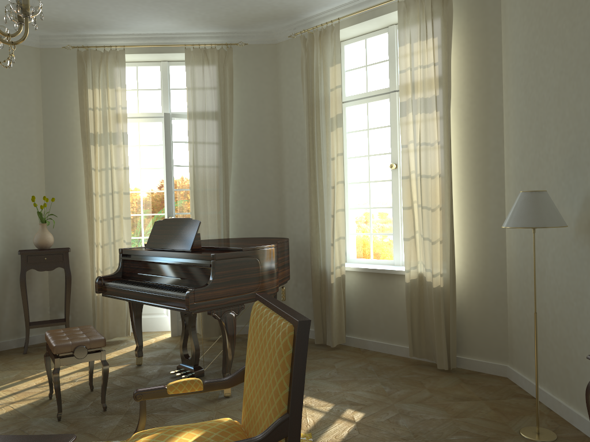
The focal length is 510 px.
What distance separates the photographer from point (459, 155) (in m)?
4.60

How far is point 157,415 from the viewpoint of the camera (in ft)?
12.3

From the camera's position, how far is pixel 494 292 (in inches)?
174

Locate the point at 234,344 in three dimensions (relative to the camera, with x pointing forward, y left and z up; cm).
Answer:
(405, 48, -98)

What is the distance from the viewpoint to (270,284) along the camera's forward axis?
14.4 ft

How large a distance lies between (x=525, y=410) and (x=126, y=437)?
2.77 metres

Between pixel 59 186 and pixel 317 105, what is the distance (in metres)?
3.22

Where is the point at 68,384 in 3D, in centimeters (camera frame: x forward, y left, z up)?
(449, 199, -144)

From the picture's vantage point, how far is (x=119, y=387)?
172 inches

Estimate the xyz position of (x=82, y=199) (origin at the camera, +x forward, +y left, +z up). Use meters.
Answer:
(6.10, 2.54, 0.25)

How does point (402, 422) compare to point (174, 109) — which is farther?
point (174, 109)

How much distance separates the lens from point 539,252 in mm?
3790

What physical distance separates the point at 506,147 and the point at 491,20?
43.4 inches

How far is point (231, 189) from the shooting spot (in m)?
6.15

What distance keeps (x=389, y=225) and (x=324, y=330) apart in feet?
4.41

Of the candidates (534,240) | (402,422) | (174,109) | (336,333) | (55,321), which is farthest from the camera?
(174,109)

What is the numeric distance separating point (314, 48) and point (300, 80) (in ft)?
1.56

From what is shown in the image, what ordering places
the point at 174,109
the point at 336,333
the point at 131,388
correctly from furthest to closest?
1. the point at 174,109
2. the point at 336,333
3. the point at 131,388

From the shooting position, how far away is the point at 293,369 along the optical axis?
5.74 feet

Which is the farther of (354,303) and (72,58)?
(72,58)

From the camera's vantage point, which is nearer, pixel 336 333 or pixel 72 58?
pixel 336 333

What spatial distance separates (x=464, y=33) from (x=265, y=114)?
98.3 inches

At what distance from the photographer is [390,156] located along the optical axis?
5.47m
